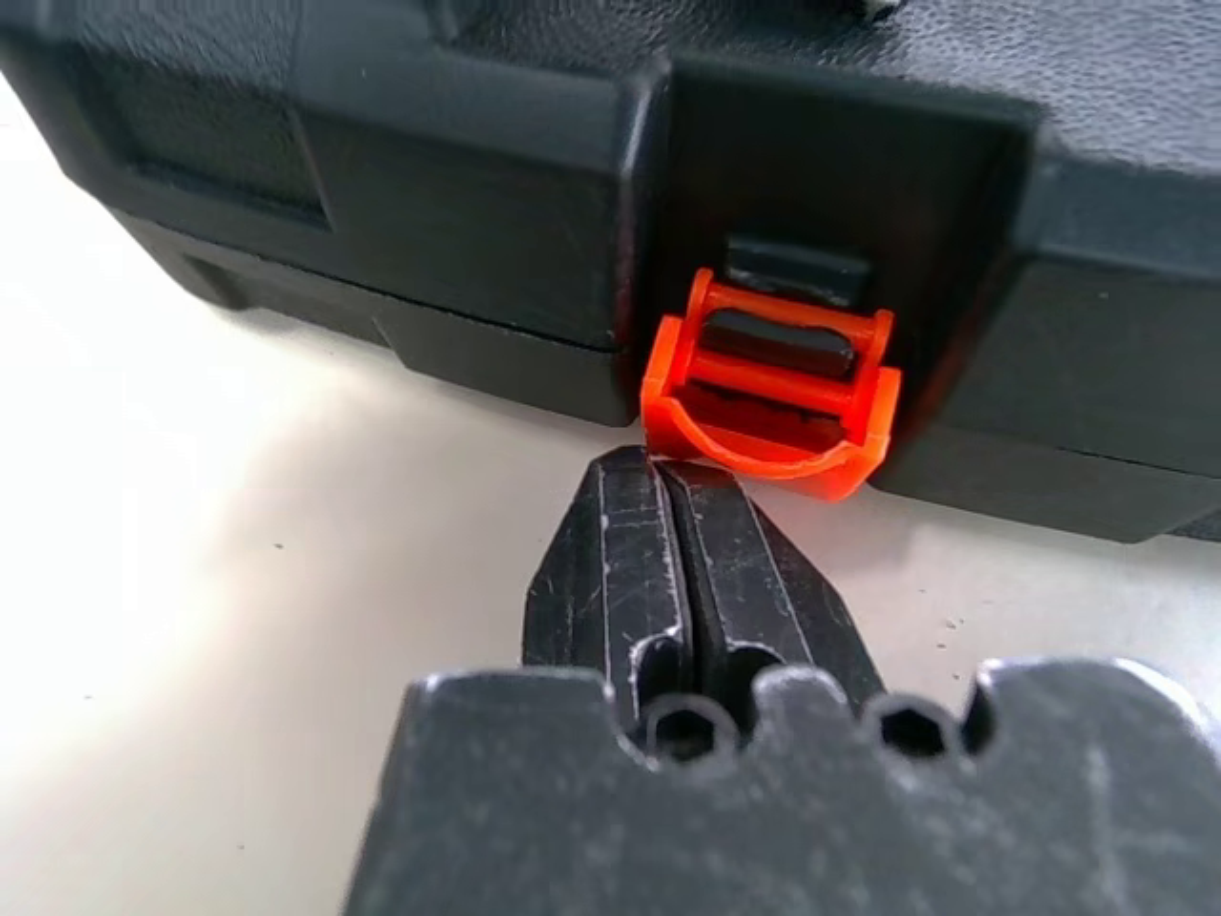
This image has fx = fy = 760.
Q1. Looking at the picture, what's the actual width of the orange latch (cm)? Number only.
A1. 2.9

